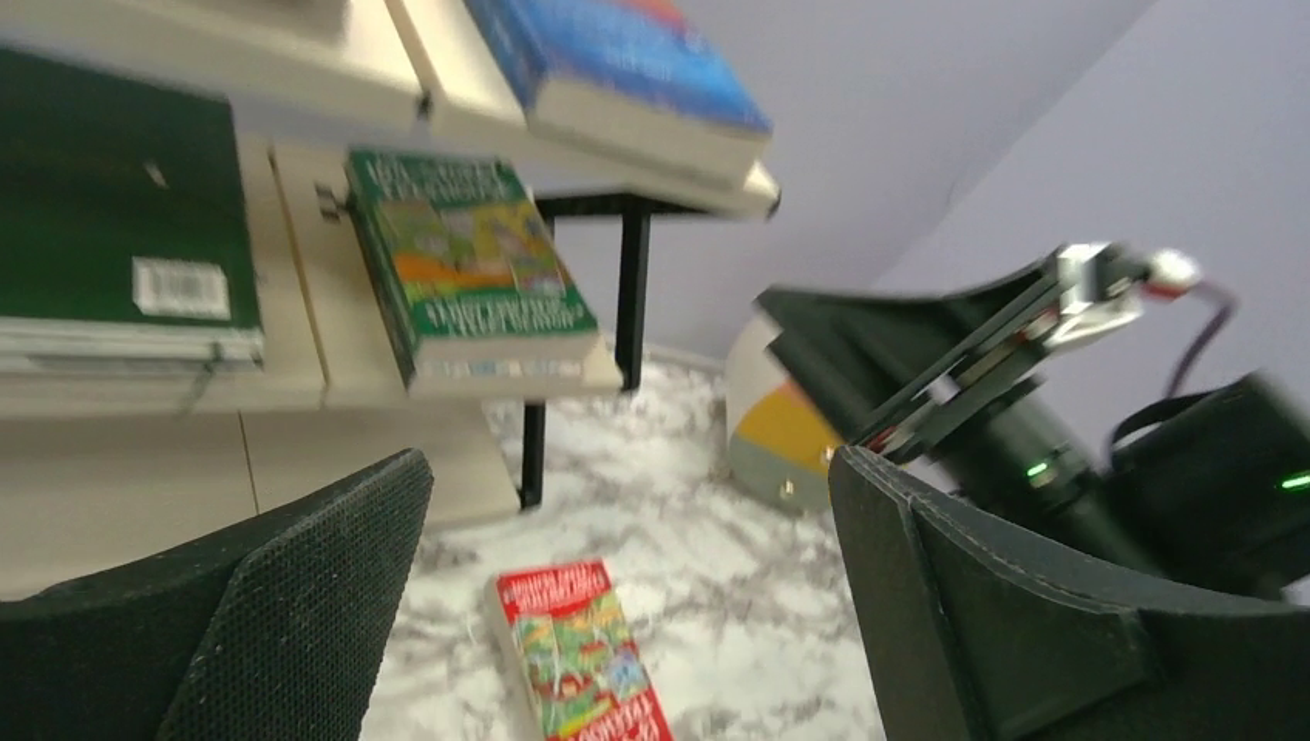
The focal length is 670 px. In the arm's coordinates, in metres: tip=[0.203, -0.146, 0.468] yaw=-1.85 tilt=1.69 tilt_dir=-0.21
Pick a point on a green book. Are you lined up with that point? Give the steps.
Green book: pixel (484, 307)
Going straight down, the gripper lands: below the picture
Offset right in the picture ≈ -0.013 m
Offset up in the picture ≈ 0.263 m
Picture right, in the arm's axes = (cos(yaw), sin(yaw)) = (cos(-1.85), sin(-1.85)) = (-0.276, -0.961)
Picture up, in the arm's axes = (-sin(yaw), cos(yaw)) = (0.961, -0.276)
Move = offset right * picture right + offset up * picture up = -0.013 * (-0.276, -0.961) + 0.263 * (0.961, -0.276) = (0.256, -0.060) m
Goal = tip + move = (0.203, -0.146) + (0.256, -0.060) = (0.459, -0.206) m
Length of the move = sqrt(0.256^2 + (-0.060)^2) = 0.263 m
Lined up (within 0.02 m)? 0.263 >= 0.02, so no
